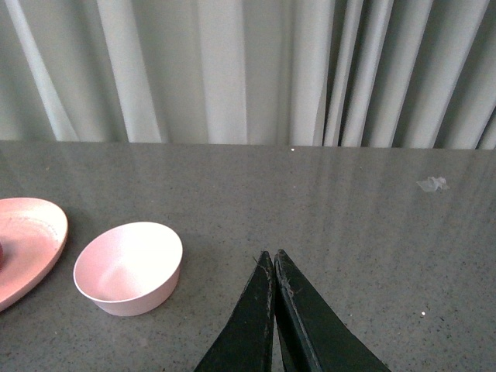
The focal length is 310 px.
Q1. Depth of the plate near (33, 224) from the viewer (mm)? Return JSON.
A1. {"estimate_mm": 463}

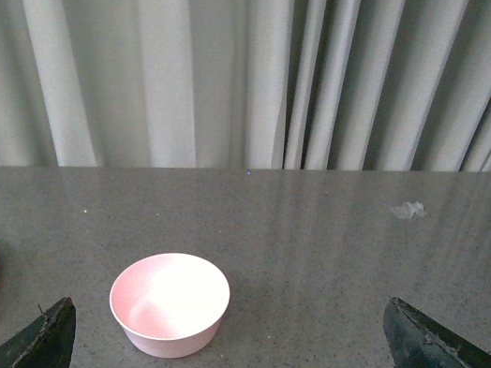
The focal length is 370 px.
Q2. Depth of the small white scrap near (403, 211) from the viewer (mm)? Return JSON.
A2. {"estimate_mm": 604}

